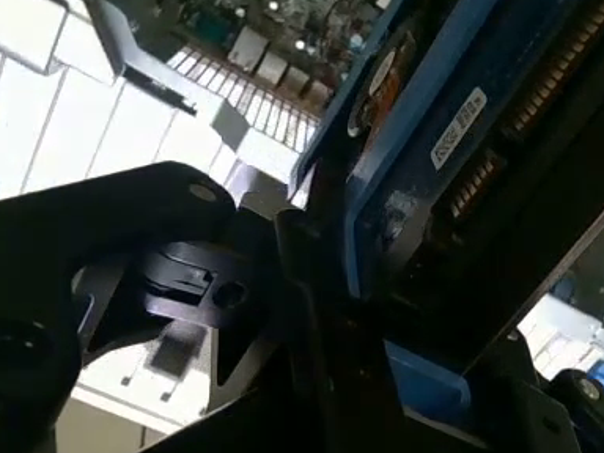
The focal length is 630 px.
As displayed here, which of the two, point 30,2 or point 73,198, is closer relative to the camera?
point 73,198

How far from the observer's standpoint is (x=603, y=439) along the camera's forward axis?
0.104m

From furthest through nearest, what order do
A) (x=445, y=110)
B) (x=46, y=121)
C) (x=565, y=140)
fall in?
(x=46, y=121), (x=445, y=110), (x=565, y=140)

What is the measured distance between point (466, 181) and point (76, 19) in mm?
236

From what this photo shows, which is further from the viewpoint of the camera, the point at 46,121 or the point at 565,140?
the point at 46,121

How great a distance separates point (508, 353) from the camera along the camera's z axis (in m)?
0.118

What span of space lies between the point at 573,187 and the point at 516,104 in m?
0.016

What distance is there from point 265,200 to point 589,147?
0.065 metres

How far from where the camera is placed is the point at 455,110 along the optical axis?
11.3 cm

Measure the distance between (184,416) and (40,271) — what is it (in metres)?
0.577

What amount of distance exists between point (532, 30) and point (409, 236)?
0.039m

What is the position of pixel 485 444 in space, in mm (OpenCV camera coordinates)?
(29, 34, 95)

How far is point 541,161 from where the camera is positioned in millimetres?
93

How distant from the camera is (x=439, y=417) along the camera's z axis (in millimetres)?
106

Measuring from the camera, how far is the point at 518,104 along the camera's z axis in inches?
3.75

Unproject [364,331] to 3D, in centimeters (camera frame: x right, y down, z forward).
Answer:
(1.0, 1.6, 9.6)

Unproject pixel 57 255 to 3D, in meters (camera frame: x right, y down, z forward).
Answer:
(-0.032, 0.004, 0.085)

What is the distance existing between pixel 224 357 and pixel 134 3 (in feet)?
0.881

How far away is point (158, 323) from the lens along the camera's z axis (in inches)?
4.20

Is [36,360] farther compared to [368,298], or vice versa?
[368,298]

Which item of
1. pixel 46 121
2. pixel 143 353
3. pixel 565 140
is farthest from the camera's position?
pixel 143 353

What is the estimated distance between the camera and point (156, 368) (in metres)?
0.549

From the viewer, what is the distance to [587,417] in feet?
0.353
